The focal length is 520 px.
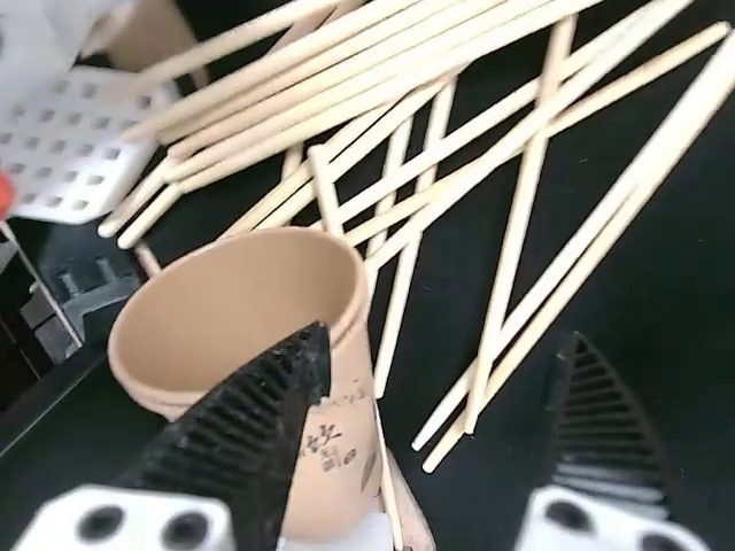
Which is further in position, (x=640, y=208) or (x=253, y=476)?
(x=640, y=208)

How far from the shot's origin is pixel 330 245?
0.17 meters

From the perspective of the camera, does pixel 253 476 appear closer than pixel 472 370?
Yes

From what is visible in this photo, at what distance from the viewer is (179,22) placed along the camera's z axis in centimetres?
17.6

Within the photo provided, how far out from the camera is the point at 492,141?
186 mm

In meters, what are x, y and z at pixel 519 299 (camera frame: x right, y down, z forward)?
(0.062, 0.012, 0.204)

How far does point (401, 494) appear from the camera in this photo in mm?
233

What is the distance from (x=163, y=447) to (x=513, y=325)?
0.485 ft

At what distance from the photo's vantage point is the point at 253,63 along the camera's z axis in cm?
17.9

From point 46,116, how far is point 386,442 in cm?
18.4

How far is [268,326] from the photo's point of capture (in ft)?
0.64

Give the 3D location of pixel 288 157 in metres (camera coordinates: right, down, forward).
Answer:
(-0.026, -0.040, 0.189)

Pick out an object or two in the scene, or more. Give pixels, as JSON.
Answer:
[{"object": "loose cup", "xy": [236, 317]}]

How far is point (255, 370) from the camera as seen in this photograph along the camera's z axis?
0.11m

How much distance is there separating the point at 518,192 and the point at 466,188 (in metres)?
0.02

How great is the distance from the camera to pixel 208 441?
0.309 ft

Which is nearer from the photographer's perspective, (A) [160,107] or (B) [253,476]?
(B) [253,476]

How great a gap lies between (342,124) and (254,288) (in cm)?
6.7
